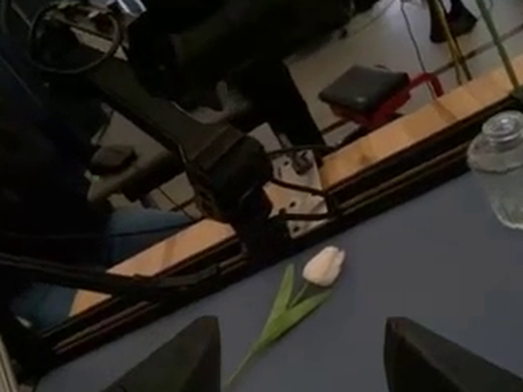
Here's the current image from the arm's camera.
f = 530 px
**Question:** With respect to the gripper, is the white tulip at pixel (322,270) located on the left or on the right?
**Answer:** Right.

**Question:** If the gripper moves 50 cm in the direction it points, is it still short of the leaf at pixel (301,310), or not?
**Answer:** Nope.

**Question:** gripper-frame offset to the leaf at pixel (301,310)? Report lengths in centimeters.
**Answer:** Right by 3.4 cm, down by 18.7 cm and forward by 37.3 cm.

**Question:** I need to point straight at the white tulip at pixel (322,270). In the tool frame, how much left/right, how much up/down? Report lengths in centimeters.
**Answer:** Right by 5.5 cm and down by 15.0 cm.

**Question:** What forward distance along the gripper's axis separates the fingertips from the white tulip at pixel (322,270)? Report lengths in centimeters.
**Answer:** About 38.9 cm.

